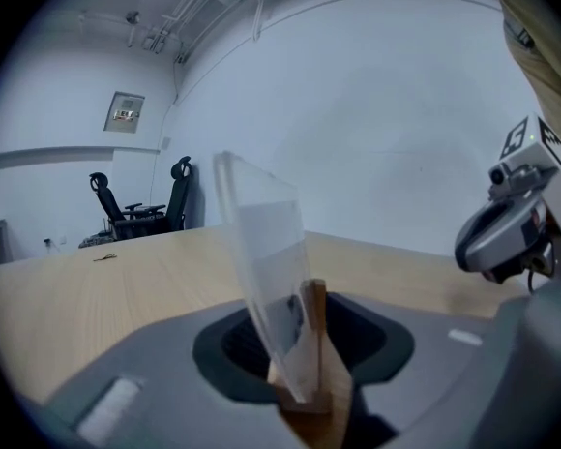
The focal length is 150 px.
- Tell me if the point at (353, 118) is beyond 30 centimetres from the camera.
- yes
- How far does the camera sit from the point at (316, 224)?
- 52.3 centimetres
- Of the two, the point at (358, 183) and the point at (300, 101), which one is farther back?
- the point at (300, 101)
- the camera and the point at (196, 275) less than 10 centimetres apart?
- no
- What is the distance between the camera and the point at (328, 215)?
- 49.3 centimetres
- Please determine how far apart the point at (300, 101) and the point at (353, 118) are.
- 25.2 centimetres
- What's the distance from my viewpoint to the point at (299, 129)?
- 51.7 centimetres
